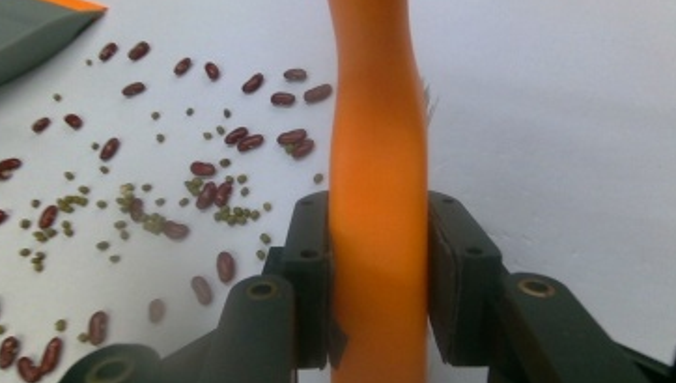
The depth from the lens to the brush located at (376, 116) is 3.3 inches.
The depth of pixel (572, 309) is 2.4 inches.
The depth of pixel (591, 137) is 7.9 inches.
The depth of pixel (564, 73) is 8.7 inches.
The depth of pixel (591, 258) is 6.8 inches.
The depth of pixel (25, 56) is 12.0 inches.
